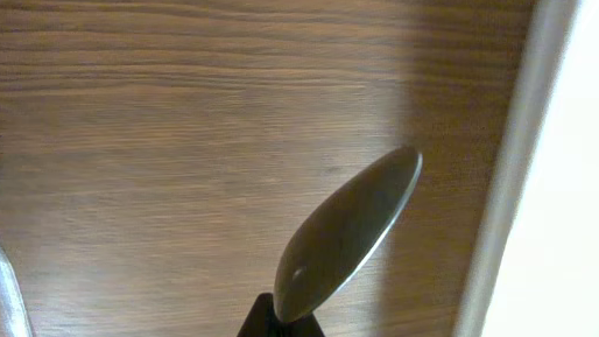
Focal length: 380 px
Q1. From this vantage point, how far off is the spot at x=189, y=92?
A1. 0.160 m

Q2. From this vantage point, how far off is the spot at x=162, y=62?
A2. 0.154 m

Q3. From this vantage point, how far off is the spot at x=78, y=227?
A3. 0.170 m

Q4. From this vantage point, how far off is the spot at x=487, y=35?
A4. 0.182 m

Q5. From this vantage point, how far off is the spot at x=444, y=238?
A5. 0.220 m

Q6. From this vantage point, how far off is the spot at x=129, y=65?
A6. 0.152 m

